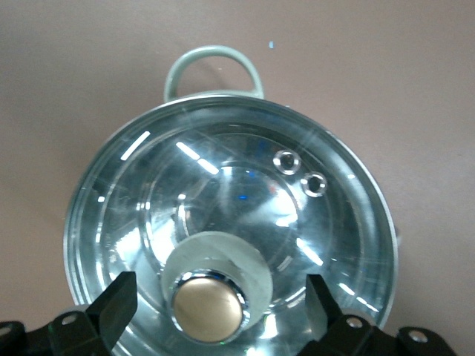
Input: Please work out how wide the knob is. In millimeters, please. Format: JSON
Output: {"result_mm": 62}
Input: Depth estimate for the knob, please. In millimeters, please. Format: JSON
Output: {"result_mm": 144}
